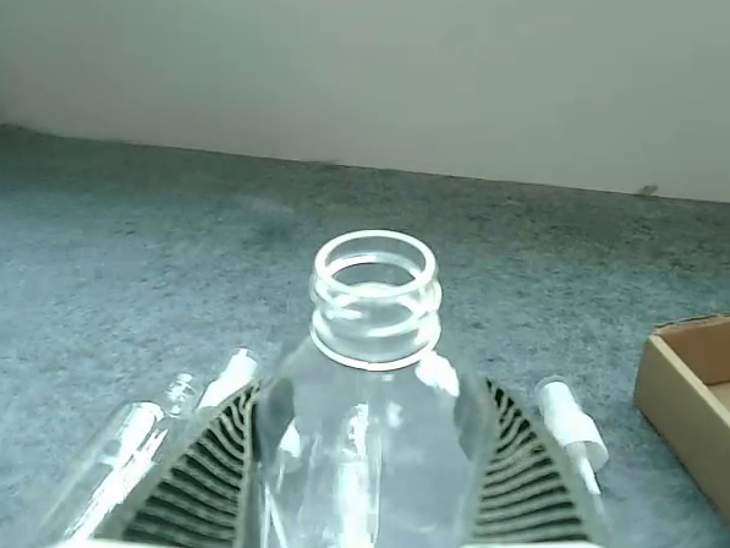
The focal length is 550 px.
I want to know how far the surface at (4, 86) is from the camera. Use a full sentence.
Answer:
The surface at (4, 86) lies at roughly 0.646 meters from the camera.
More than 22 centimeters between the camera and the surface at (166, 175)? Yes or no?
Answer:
yes
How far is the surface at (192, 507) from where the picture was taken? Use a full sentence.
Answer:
The surface at (192, 507) sits 0.087 meters from the camera.
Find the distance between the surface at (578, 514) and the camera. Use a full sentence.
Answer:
Looking through the camera, the surface at (578, 514) is about 0.084 meters away.
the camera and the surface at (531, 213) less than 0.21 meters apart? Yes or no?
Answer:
no
